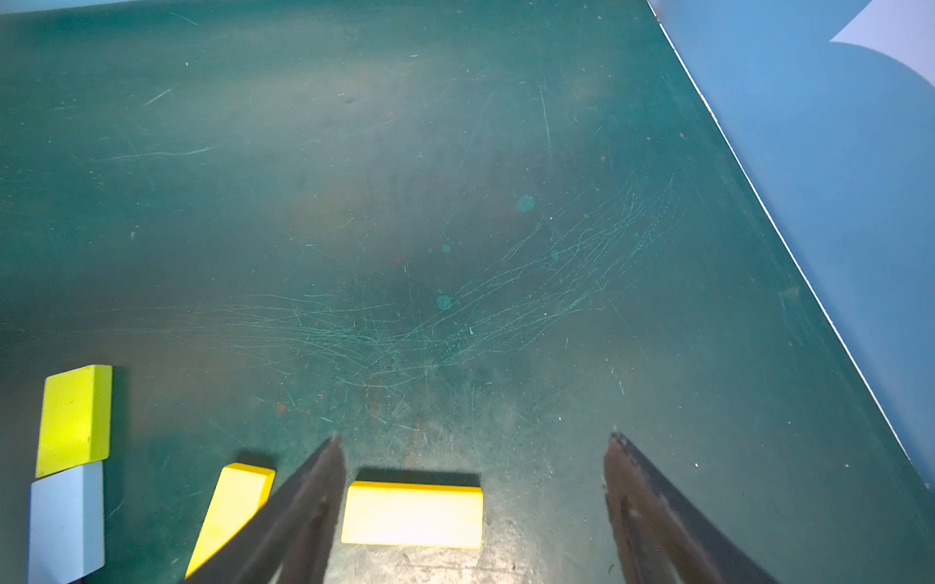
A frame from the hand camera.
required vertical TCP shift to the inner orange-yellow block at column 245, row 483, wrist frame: Down: 0.13 m
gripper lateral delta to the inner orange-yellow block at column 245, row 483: Left: 0.15 m
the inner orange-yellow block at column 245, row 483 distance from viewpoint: 0.22 m
